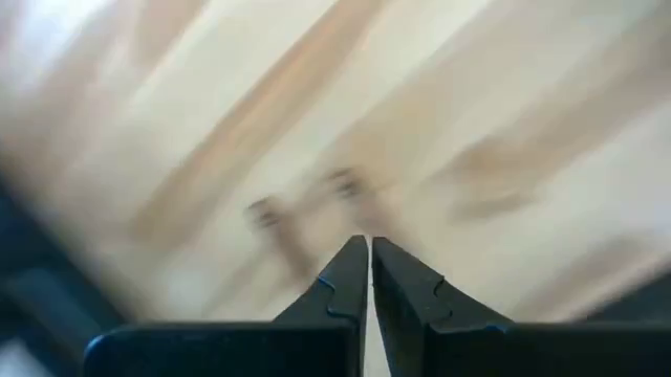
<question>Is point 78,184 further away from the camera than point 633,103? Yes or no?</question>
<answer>Yes</answer>
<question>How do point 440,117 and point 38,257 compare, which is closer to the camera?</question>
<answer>point 440,117</answer>
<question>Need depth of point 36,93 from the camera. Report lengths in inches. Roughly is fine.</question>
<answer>8</answer>
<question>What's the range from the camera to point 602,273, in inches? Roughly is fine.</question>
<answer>6</answer>
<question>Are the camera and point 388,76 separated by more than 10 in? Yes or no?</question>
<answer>No</answer>
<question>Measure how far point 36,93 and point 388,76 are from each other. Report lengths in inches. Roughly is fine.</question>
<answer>8</answer>
